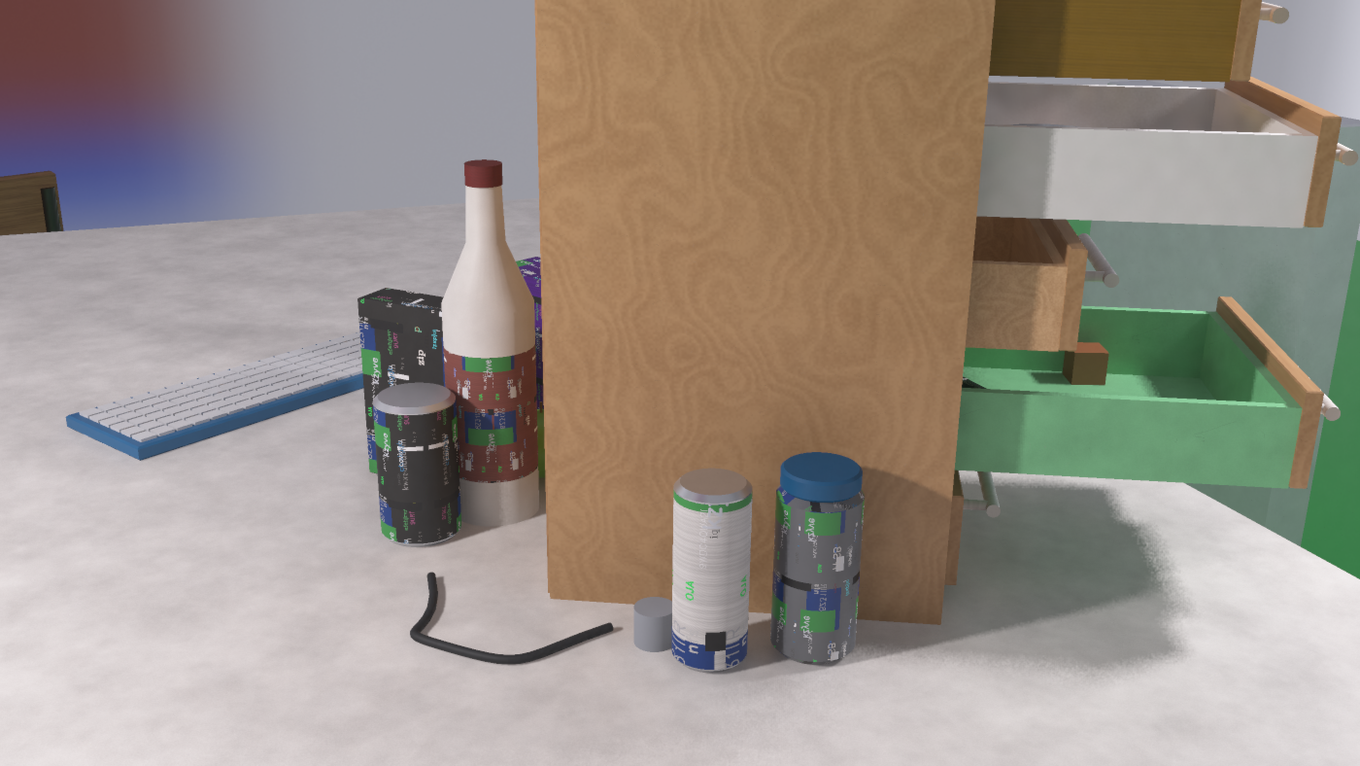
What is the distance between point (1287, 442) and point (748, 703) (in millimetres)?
422

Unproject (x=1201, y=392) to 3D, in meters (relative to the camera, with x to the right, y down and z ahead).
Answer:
(0.439, 0.008, 1.155)

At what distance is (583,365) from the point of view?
3.196 ft

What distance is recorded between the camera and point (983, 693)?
3.034 ft

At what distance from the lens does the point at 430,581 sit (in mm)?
1050

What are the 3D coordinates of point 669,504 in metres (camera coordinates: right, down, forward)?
(-0.007, 0.089, 1.003)

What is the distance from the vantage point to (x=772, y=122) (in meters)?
0.902

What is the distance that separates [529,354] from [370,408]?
0.637 ft

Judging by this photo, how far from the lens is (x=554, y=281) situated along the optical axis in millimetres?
956

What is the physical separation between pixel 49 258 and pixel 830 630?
148.0 cm

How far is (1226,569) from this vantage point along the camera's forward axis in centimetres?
110.1

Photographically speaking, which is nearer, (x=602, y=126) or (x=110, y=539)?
(x=602, y=126)

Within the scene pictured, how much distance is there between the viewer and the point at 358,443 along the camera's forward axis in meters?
1.326

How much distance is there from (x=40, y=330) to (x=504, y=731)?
1052 millimetres

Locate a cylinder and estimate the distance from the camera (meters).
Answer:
(653, 624), 0.962 meters

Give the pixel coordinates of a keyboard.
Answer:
(224, 400)

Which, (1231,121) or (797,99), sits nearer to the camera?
(797,99)

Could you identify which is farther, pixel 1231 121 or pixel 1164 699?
pixel 1231 121

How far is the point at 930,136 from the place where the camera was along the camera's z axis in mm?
893
